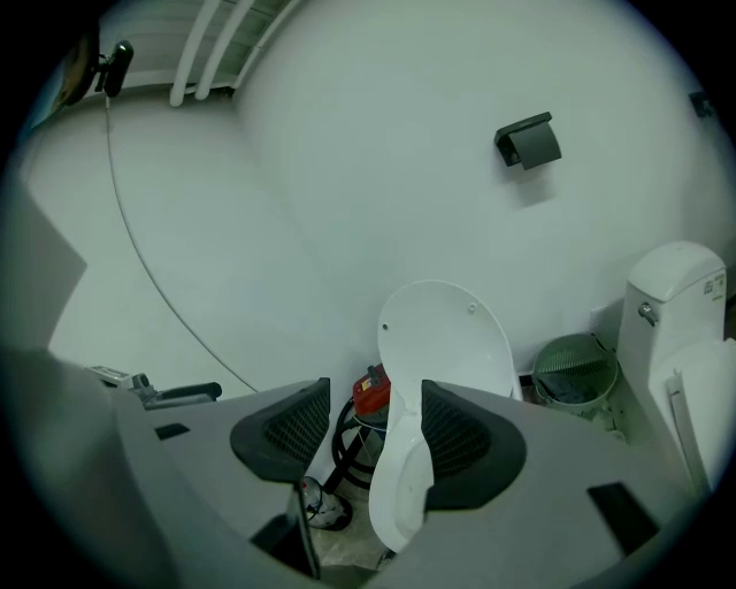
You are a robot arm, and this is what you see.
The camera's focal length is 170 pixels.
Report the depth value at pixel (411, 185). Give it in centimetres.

58.9

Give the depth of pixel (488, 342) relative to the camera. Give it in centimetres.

36.1

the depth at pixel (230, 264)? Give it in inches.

26.5

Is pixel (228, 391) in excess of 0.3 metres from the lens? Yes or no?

Yes

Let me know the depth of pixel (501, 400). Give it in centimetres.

6.6

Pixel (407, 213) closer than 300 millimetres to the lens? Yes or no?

No

